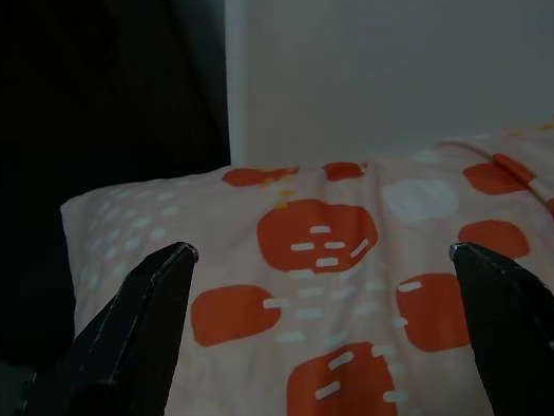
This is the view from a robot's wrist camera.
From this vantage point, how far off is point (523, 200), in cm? Point (523, 200) sits 32.4 centimetres from the camera.
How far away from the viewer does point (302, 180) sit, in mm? Seen from the camera, point (302, 180) lies at a depth of 374 millimetres.
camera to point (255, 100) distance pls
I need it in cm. Point (255, 100) is at a depth of 42.4 centimetres.
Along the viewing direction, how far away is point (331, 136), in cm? The depth of point (331, 136) is 44.4 centimetres.
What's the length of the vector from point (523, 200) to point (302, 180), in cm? Going straight from point (523, 200) to point (302, 180) covers 17.7 centimetres.
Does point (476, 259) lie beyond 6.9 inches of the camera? No.
